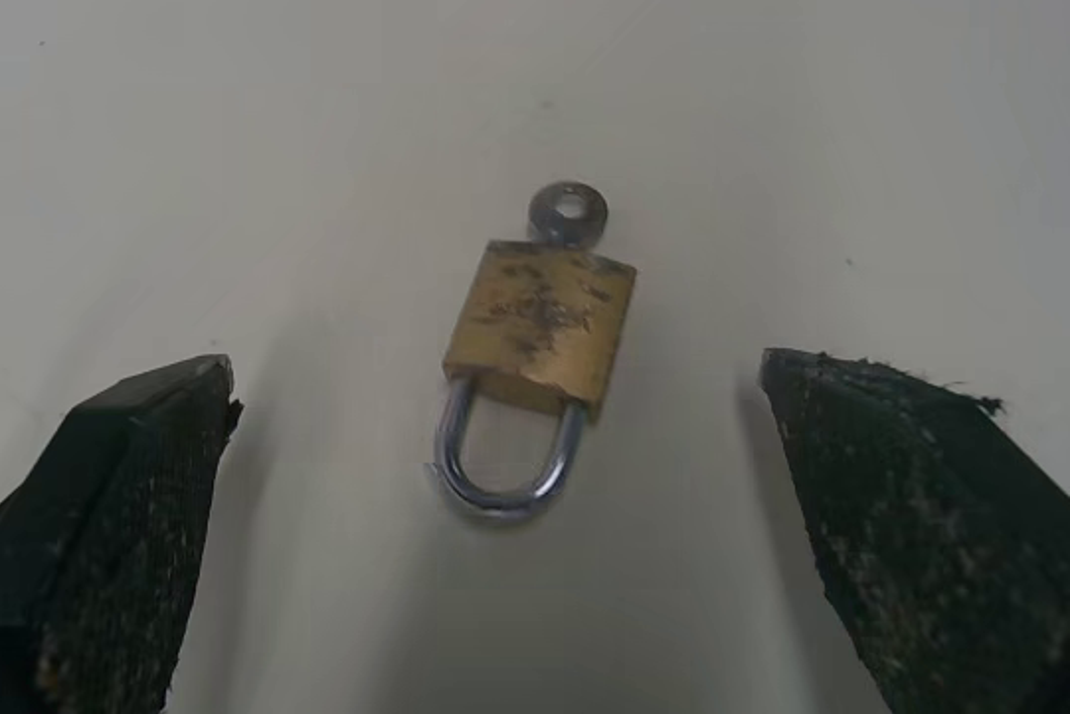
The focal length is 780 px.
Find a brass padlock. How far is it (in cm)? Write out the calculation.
Location: (536, 335)
Endpoints: (458, 323), (610, 374)
Size in pixels = √((610 - 458)² + (374 - 323)²) = 160 px
True size ≈ 2.3 cm
Distance = focal length × true size / size in pixels = 780 × 2.3 / 160 = 11.2 cm
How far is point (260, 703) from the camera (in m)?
0.099
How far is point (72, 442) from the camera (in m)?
0.070
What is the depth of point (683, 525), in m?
0.101
